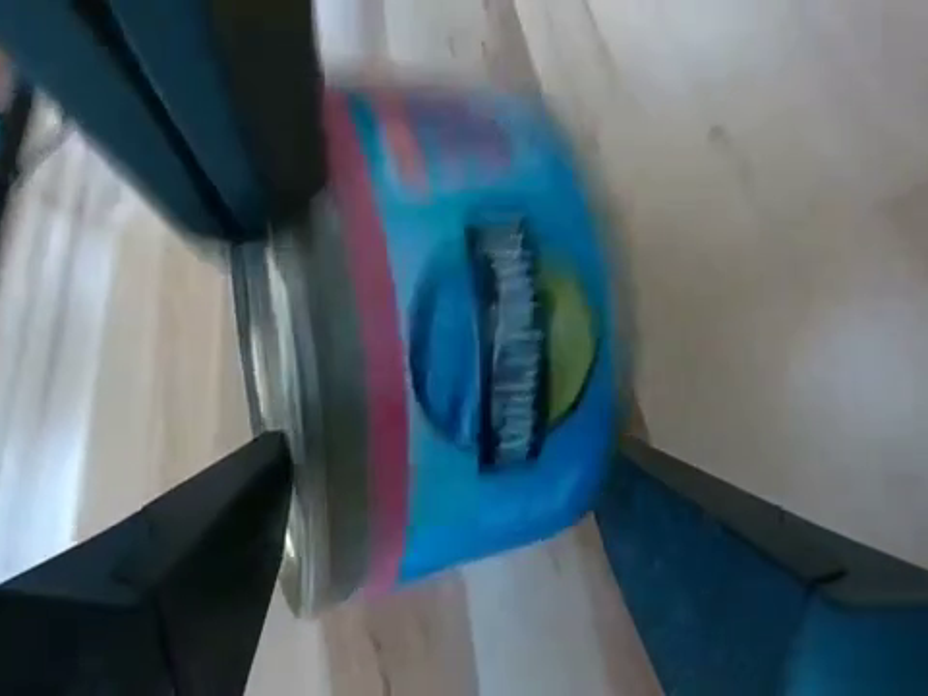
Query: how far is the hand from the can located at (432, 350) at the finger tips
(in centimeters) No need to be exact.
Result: 3 centimeters
